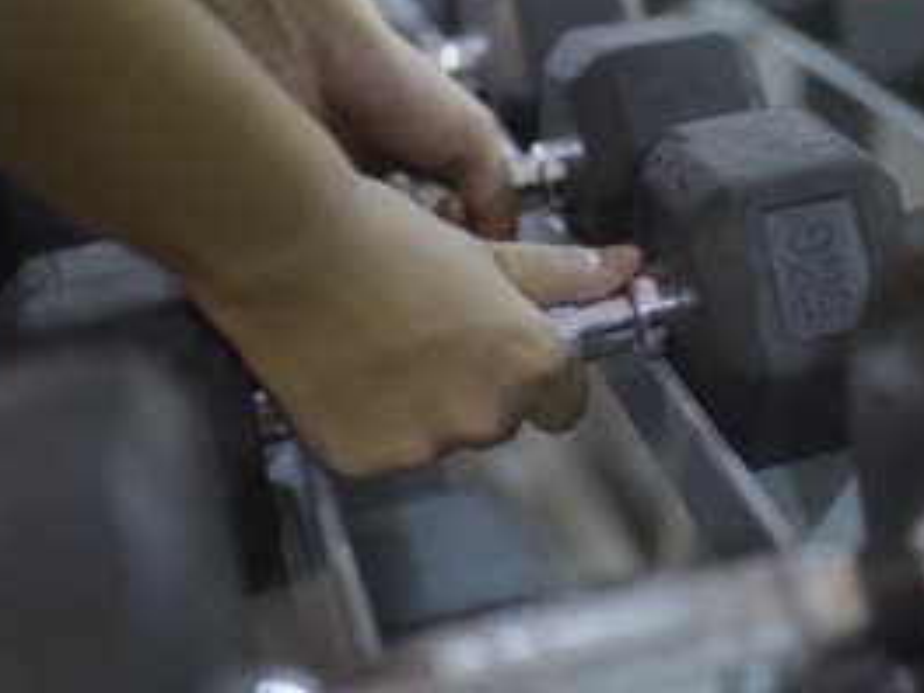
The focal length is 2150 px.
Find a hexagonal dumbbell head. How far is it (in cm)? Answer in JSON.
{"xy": [768, 267], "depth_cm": 57.5}
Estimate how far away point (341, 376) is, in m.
0.547
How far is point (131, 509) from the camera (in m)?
0.407
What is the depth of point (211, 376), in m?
0.563
